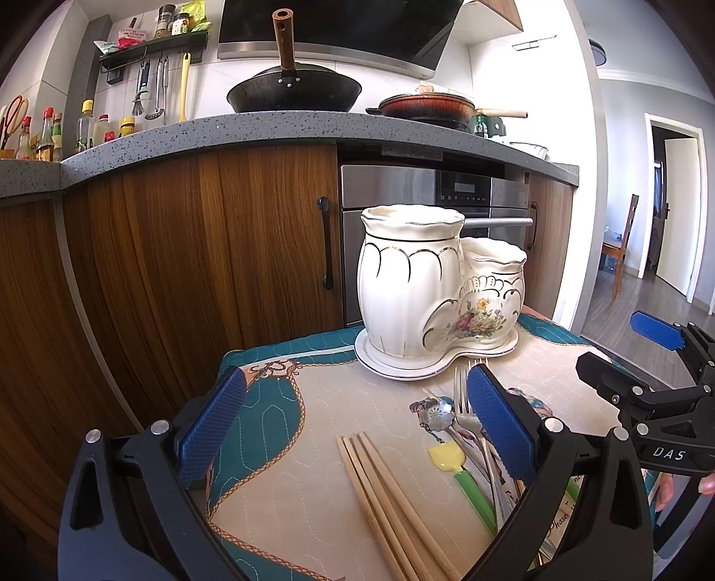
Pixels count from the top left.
Between the spot at pixel (295,139) and the spot at pixel (451,242), the one more in the foreground is the spot at pixel (451,242).
In camera coordinates, the spot at pixel (381,197) has a depth of 46.2 cm.
The distance from the camera to the spot at pixel (377,350) is 25.1 cm.
The depth of the spot at pixel (251,386) is 23.8 cm.
In terms of distance to the camera, between the spot at pixel (411,389) and the spot at pixel (304,103) the larger belongs to the spot at pixel (304,103).
The Euclidean distance from the spot at pixel (377,350) to the spot at pixel (411,389) measures 4.9 cm.
The distance of the spot at pixel (381,197) from the spot at pixel (451,242) is about 29.5 cm.
